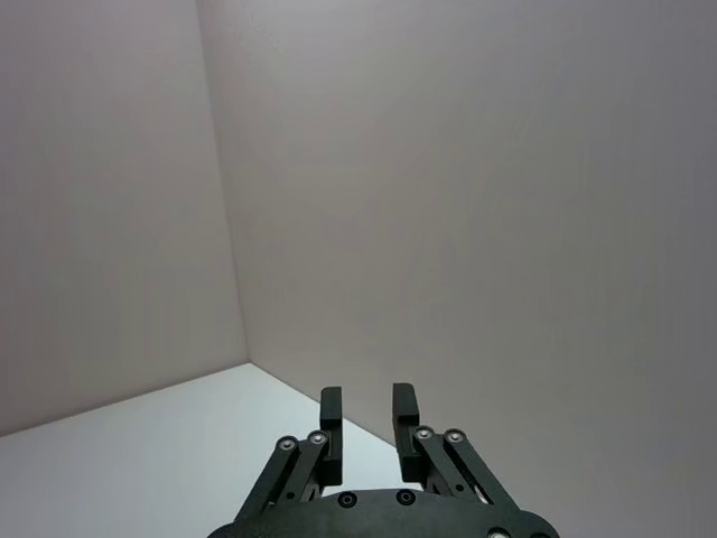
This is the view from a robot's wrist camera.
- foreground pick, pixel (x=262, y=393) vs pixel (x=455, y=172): pixel (x=455, y=172)
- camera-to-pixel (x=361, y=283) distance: 56.3 cm
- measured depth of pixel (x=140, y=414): 72.7 cm
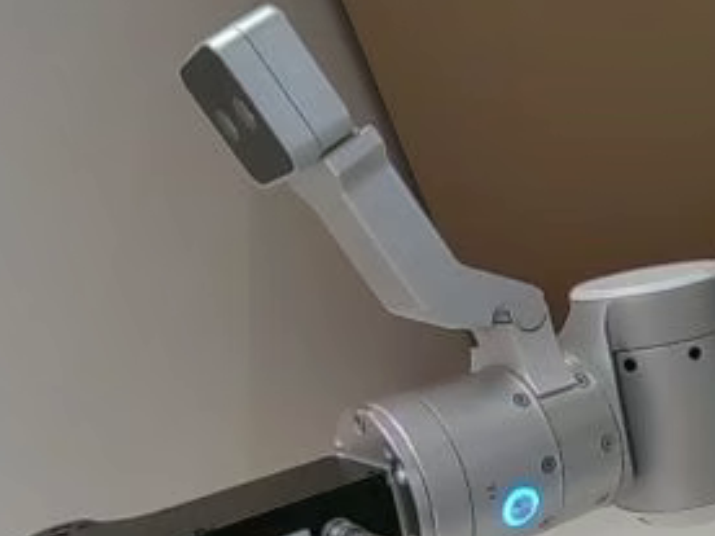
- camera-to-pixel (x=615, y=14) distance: 81.6 cm
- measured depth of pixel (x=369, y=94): 97.7 cm
